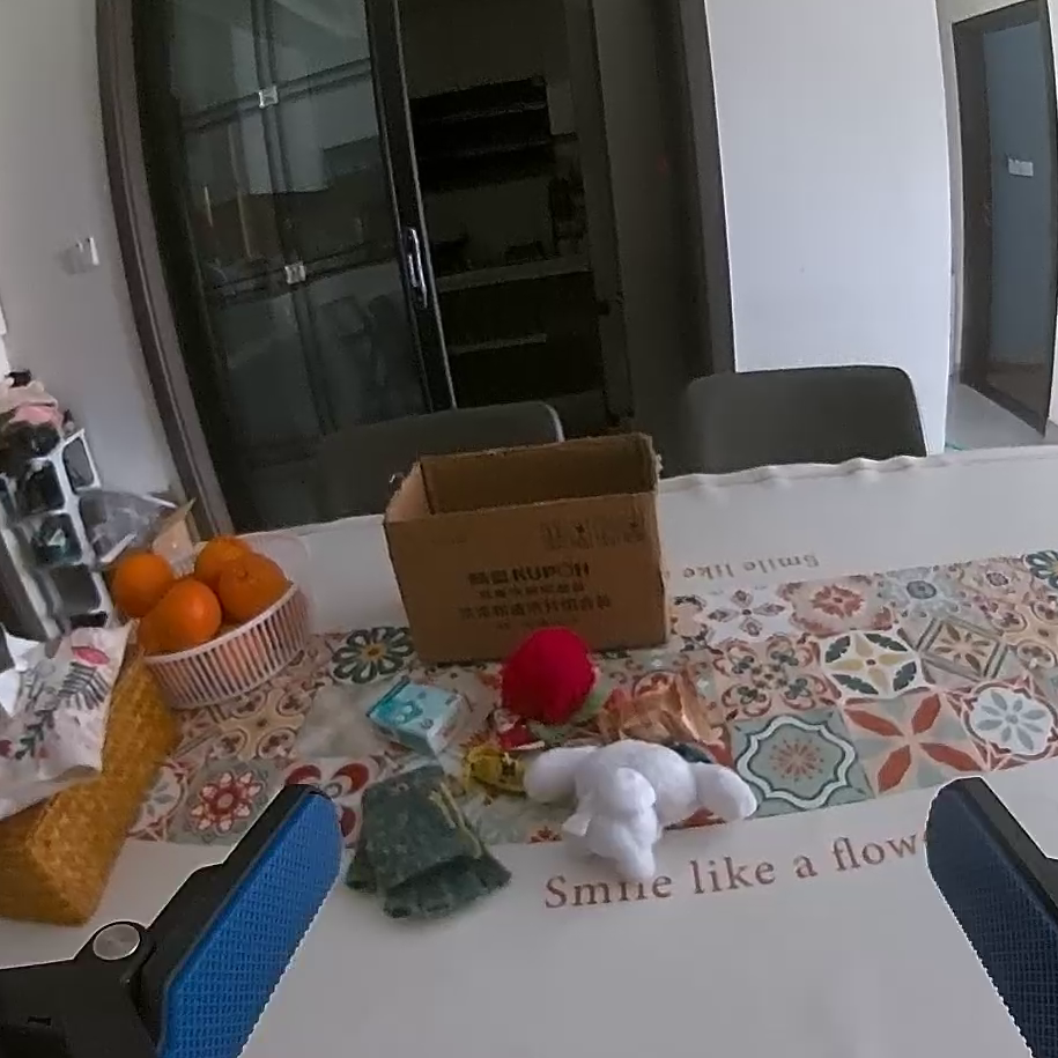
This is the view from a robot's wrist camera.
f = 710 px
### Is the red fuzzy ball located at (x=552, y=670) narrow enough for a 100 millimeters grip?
Yes.

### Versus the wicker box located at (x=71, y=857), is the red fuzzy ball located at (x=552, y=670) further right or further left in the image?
Right.

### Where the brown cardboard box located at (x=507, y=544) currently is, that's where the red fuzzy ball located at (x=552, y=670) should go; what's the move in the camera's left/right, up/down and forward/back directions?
Left 41 millimeters, up 97 millimeters, forward 43 millimeters.

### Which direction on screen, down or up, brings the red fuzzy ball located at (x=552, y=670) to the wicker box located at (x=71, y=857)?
Down.

